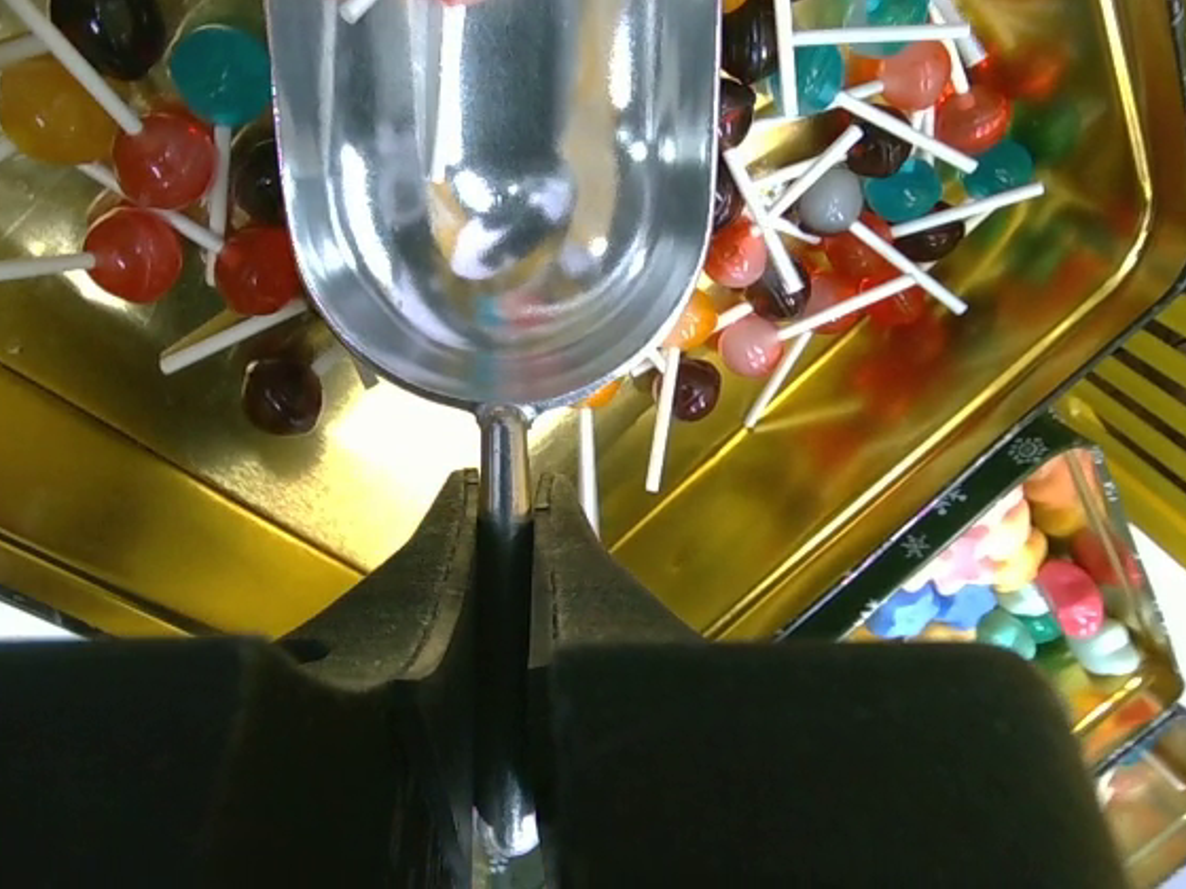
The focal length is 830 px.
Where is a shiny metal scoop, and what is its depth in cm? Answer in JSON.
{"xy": [498, 159], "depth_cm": 11.8}
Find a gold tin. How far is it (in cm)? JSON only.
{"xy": [94, 485], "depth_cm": 13.0}
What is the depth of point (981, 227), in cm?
18.4
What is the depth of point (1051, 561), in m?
0.259
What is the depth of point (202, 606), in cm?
12.9
